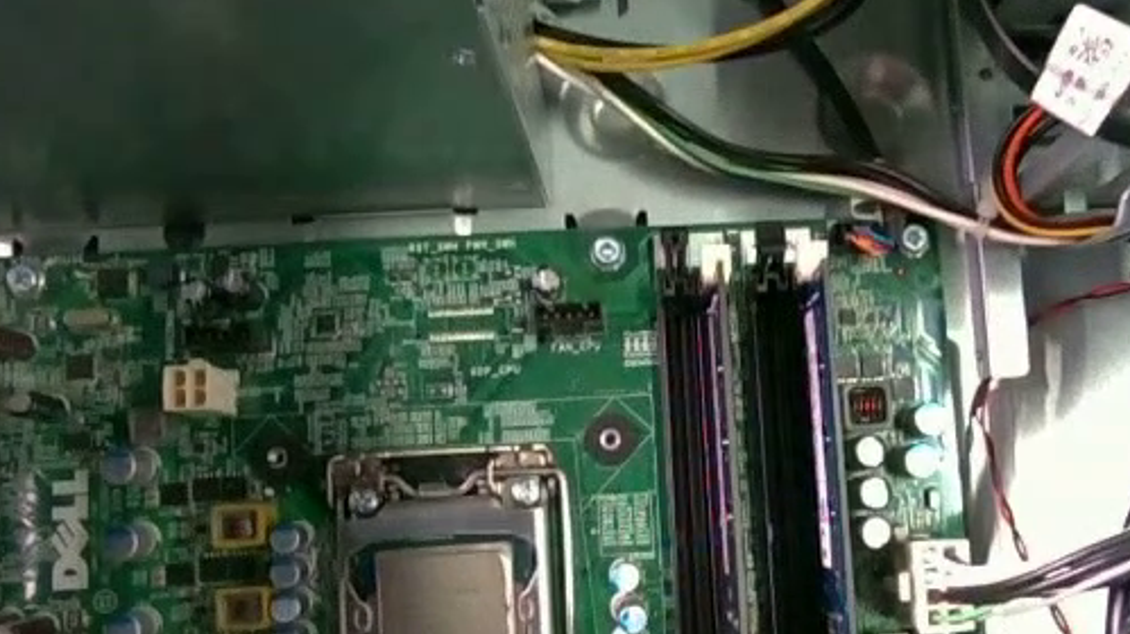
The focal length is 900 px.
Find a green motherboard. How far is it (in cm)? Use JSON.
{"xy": [338, 553], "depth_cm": 19.7}
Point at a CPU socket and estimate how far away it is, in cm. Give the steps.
Pixel: (449, 542)
Edge pixels: (342, 618), (552, 608)
Apparent span = √((552 − 342)² + (618 − 608)²) = 210 px
Real span ≈ 4.6 cm
Distance = focal length × real span ÷ apparent span = 900 × 4.6 ÷ 210 = 19.7 cm
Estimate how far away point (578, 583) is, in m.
0.203
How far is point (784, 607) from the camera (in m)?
0.201
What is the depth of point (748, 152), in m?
0.209
